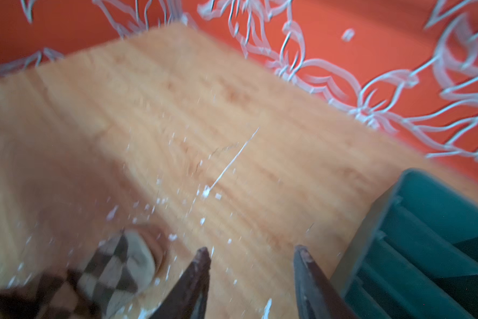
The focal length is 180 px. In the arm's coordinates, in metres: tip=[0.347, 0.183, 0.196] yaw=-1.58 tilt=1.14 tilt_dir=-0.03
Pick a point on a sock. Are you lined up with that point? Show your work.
Sock: pixel (112, 270)
Going straight down, the gripper lands at: (242, 286)
Offset right in the image ≈ -0.160 m
Offset up in the image ≈ 0.015 m
Image right, in the arm's axes = (cos(yaw), sin(yaw)) = (cos(-1.58), sin(-1.58)) = (-0.009, -1.000)
Image up, in the arm's axes = (-sin(yaw), cos(yaw)) = (1.000, -0.009)
Move = offset right · image right + offset up · image up = -0.160 · (-0.009, -1.000) + 0.015 · (1.000, -0.009) = (0.016, 0.160) m
New position = tip + move = (0.347, 0.183) + (0.016, 0.160) = (0.363, 0.343) m
Distance to move = √(0.016² + 0.160²) = 0.161 m
Lined up (within 0.02 m)? 0.161 ≥ 0.02, so no
